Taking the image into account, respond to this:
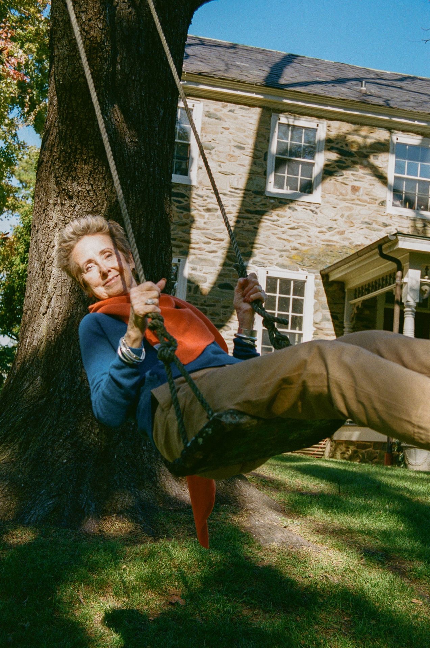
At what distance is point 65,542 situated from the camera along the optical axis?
3518 mm

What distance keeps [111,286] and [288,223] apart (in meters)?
8.75

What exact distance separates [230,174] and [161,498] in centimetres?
785

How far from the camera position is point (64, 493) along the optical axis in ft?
12.2

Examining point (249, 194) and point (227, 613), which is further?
point (249, 194)

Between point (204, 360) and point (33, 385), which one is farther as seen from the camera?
point (33, 385)

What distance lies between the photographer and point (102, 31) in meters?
3.54

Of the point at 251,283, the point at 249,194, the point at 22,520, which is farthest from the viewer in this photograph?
the point at 249,194

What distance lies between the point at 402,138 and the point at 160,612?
10568 millimetres

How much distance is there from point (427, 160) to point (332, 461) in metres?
6.33

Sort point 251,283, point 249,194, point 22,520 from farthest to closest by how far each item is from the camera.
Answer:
point 249,194, point 22,520, point 251,283

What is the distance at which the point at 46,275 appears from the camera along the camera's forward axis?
4.04 meters

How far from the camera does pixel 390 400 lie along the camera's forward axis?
5.75 ft

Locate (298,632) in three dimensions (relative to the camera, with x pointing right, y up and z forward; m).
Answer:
(0.39, -1.47, 3.02)

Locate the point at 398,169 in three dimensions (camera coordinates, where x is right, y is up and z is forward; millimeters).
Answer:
(3389, 2862, 11742)

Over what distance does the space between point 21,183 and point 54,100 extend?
2569 cm

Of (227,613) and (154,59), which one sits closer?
(227,613)

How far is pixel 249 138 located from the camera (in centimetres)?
1113

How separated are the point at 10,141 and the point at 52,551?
15.1m

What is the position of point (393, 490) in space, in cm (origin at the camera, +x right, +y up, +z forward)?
(158, -147, 561)

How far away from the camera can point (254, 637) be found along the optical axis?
2.97 m

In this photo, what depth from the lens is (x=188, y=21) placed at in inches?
177

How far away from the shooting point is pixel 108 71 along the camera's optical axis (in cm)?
369
